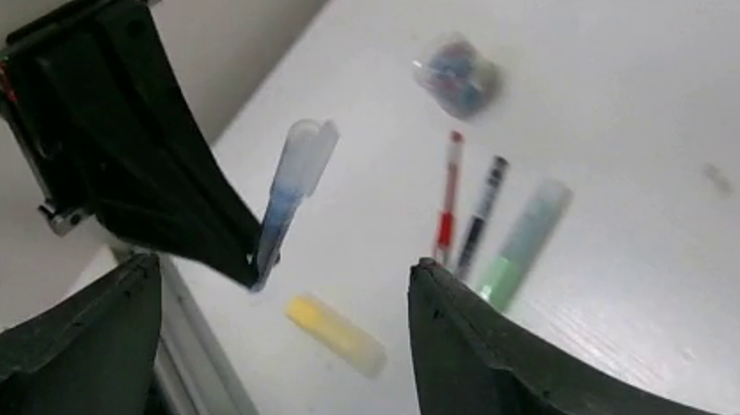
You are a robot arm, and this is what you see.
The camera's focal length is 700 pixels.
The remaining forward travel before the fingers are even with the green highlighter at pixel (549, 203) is 255 millimeters.
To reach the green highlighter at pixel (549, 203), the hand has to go right.
